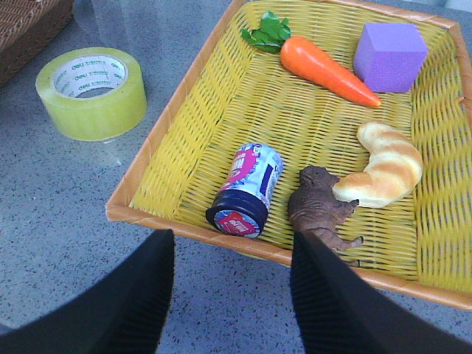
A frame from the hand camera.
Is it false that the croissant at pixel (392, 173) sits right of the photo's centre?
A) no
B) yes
A
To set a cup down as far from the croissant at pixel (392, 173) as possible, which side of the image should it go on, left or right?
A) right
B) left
B
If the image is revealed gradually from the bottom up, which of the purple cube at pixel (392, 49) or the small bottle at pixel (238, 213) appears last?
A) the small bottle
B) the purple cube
B
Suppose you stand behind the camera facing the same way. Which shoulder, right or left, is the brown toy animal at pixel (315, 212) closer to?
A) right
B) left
A
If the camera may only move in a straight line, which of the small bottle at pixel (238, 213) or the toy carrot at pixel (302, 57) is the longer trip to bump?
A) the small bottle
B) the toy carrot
B
